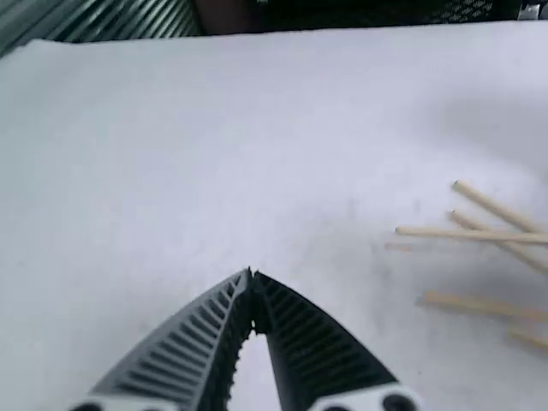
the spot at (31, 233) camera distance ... 29.6 centimeters
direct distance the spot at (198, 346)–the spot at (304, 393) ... 2.9 centimeters
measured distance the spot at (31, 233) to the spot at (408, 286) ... 27.2 centimeters
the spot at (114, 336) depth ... 23.7 centimeters
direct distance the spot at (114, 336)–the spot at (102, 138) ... 19.3 centimeters
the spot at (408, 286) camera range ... 22.7 centimeters
